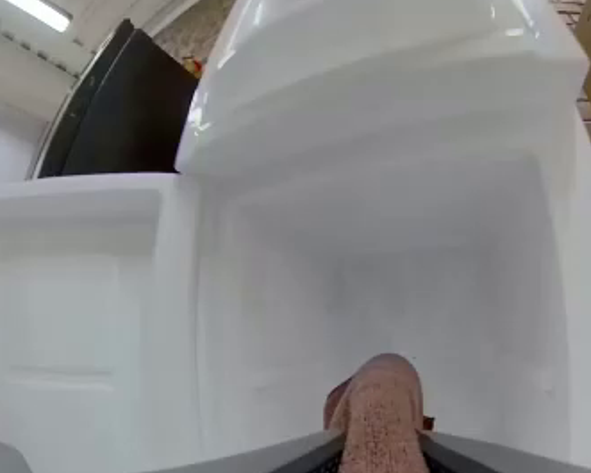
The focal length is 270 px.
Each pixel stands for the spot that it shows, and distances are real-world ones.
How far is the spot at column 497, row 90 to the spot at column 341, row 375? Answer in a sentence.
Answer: The direct distance between the spot at column 497, row 90 and the spot at column 341, row 375 works out to 32.1 centimeters.
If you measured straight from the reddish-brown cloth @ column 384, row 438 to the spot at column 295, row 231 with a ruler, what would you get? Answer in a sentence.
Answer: distance from the reddish-brown cloth @ column 384, row 438 to the spot at column 295, row 231 is roughly 20.6 centimeters
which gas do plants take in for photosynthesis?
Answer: Carbon dioxide
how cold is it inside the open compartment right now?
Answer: Can't tell the temperature from a photo.
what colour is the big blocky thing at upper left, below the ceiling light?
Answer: Black
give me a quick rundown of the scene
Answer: The camera is looking into an open, empty white compartment that looks like a fridge, with its door swung open to the left. A reddish-brown cloth is at the gripper at the bottom. A dark blocky object and a ceiling light are visible at upper left.
